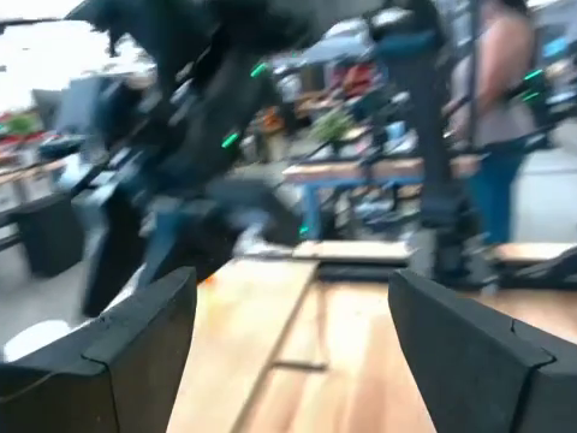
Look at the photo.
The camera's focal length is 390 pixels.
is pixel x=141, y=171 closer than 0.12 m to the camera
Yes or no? no
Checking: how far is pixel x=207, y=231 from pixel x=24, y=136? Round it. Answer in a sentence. My estimate is 4.18 m.
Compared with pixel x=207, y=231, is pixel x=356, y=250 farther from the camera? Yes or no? yes
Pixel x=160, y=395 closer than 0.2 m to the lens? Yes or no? yes
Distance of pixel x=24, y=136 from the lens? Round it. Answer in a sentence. The camera is 3.54 m from pixel x=24, y=136.
